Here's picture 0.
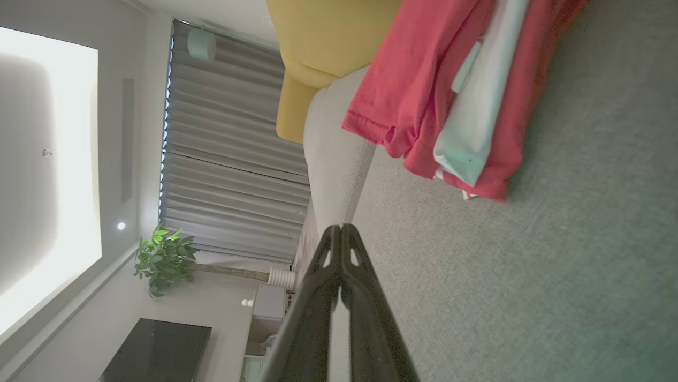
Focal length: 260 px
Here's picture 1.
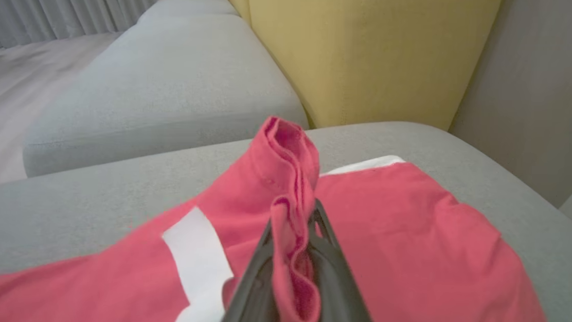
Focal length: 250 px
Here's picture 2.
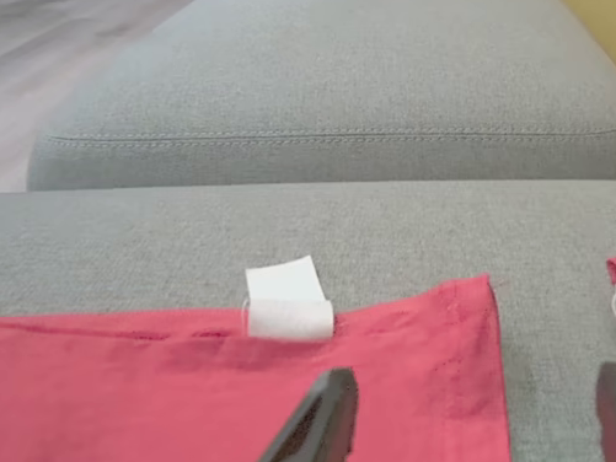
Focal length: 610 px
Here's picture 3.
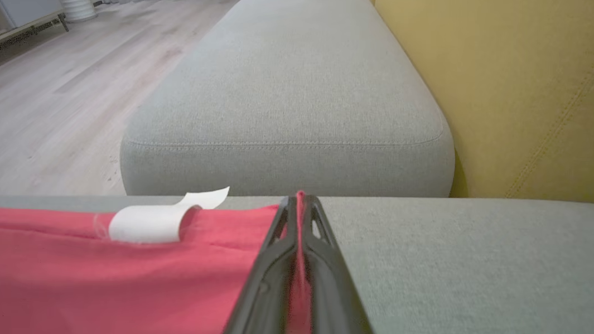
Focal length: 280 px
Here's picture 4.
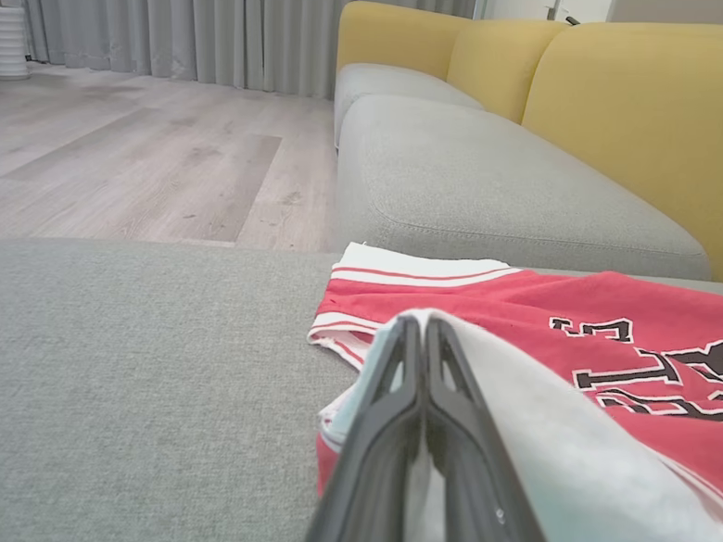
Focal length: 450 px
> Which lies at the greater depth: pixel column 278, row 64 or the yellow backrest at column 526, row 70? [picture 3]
It's pixel column 278, row 64.
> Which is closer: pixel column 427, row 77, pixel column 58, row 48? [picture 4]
Looks like pixel column 427, row 77.
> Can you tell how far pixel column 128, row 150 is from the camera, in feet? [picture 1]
About 1.5 ft from the camera.
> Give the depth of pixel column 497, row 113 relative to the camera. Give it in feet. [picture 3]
Estimated at 1.3 ft.
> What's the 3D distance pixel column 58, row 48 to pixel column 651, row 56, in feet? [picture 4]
My estimate is 12.1 ft.
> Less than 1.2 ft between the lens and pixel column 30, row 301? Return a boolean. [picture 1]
true
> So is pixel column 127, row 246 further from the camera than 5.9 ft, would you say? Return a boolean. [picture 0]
true
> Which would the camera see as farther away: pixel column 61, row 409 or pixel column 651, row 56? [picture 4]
Looks like pixel column 651, row 56.
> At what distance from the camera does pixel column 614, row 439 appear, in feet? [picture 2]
The camera is 0.3 ft from pixel column 614, row 439.
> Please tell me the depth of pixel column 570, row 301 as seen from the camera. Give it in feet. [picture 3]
0.6 ft, roughly.
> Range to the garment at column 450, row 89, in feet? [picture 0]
Roughly 0.5 ft from the viewpoint.
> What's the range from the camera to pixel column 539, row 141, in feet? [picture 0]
Close to 0.4 ft.
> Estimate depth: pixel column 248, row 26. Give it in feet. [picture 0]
8.1 ft.
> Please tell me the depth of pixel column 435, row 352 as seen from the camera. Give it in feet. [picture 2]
0.6 ft from the camera.
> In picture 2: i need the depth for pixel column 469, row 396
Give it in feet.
Roughly 0.5 ft.
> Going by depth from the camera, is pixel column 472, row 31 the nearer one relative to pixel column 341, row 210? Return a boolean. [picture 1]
false
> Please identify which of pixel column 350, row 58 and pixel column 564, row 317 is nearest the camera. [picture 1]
Pixel column 564, row 317, I think.
